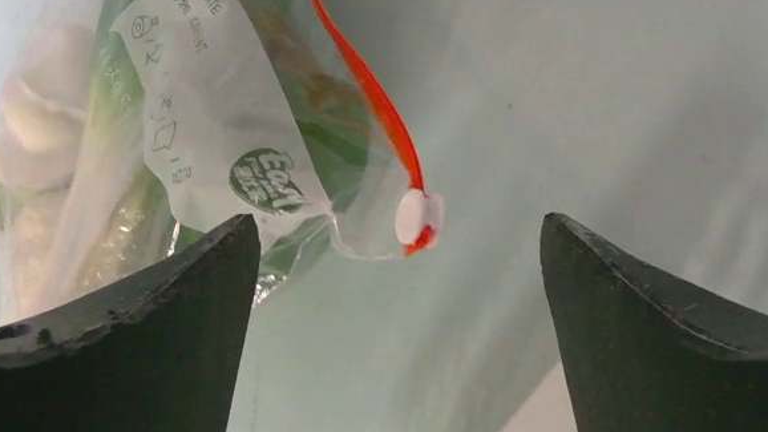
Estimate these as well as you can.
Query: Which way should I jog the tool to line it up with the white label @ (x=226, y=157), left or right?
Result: Left.
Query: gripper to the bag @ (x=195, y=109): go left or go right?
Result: Left.
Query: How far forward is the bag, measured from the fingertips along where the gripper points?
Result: ~48 mm.
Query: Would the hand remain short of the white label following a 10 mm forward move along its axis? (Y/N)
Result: Y.
